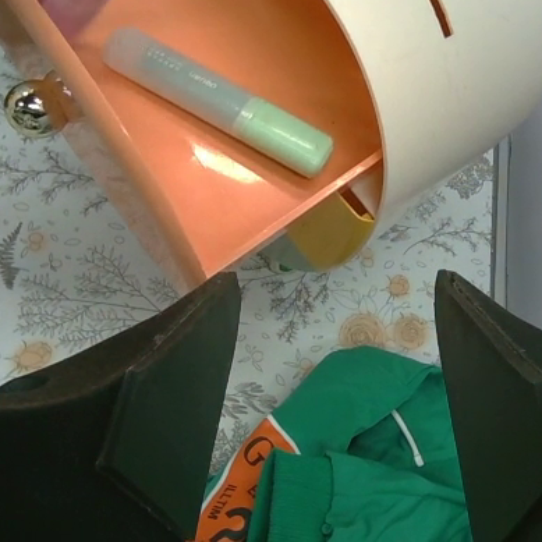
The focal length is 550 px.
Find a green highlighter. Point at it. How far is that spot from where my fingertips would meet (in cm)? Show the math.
Where the fingertips would meet: pixel (335, 284), depth ~ 14.9 cm
Green highlighter: pixel (223, 103), depth ~ 25.4 cm
Forward = object depth - fingertip depth = 25.4 - 14.9 = 10.5 cm
Right of the fingertips ~ -5.3 cm
Down from the fingertips ~ -7.0 cm
Straight-line distance = sqrt(forward**2 + right**2 + down**2) = sqrt(10.5**2 + (-5.3)**2 + (-7.0)**2) = 13.7 cm
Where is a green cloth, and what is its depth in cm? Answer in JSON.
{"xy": [368, 443], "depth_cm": 35.1}
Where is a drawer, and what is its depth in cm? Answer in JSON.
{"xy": [264, 48], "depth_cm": 29.2}
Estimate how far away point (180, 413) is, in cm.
9.6
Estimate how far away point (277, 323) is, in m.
0.42
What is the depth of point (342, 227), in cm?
29.0
